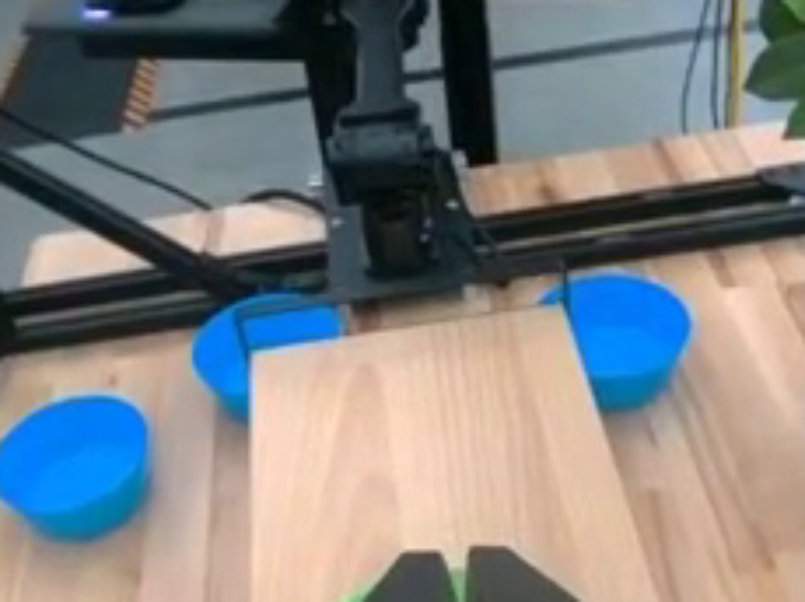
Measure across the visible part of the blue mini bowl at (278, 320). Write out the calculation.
Actual size ≈ 10.9 cm
Edge pixels: (207, 387), (307, 299)
Size in pixels = √((307 - 207)² + (387 - 299)²) = 133 px
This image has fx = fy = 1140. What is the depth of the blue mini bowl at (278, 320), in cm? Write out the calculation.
Depth = focal length · actual size / size in pixels = 1140 · 10.9 / 133 = 93.4 cm
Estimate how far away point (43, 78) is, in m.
3.220
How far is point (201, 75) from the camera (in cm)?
312.5
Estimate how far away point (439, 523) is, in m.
0.590
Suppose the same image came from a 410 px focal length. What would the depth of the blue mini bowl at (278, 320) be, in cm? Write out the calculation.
Depth = focal length · actual size / size in pixels = 410 · 10.9 / 133 = 33.6 cm
